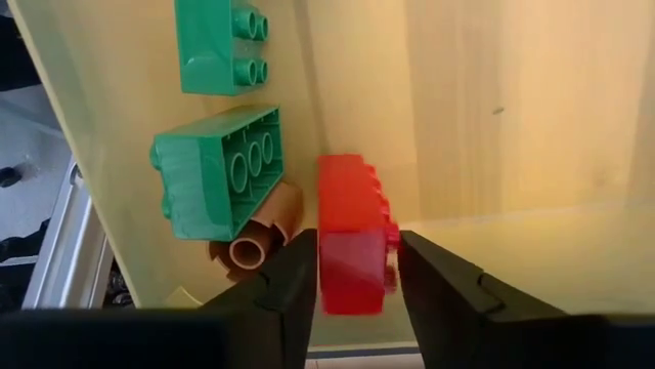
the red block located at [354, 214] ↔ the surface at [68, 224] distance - 122 mm.
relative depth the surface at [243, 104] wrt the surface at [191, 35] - 41 mm.
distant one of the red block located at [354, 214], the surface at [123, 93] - The surface at [123, 93].
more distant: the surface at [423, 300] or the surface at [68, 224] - The surface at [68, 224].
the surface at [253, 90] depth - 143 mm.
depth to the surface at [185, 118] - 154 mm.
